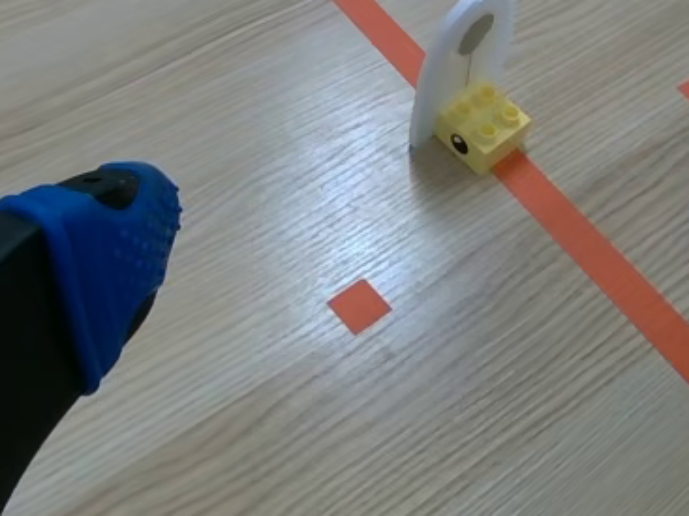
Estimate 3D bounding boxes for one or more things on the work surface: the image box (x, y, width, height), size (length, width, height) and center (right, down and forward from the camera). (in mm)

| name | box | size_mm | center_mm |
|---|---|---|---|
| yellow toy block | [434, 83, 97, 92] | [34, 34, 23] | [67, -61, 351] |

